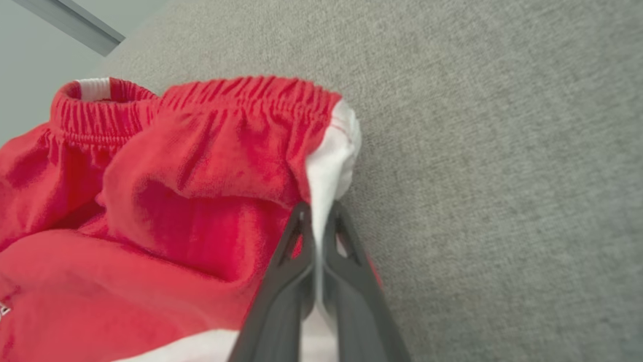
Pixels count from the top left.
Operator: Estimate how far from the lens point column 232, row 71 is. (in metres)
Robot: About 0.178 m.
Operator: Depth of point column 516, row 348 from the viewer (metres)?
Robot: Roughly 0.083 m.
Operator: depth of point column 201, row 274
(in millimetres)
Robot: Roughly 112 mm.
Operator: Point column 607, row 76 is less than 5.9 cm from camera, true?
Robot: no
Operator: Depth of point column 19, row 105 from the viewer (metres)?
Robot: The camera is 0.746 m from point column 19, row 105.
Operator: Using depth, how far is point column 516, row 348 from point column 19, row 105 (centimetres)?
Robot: Close to 99.3 cm.
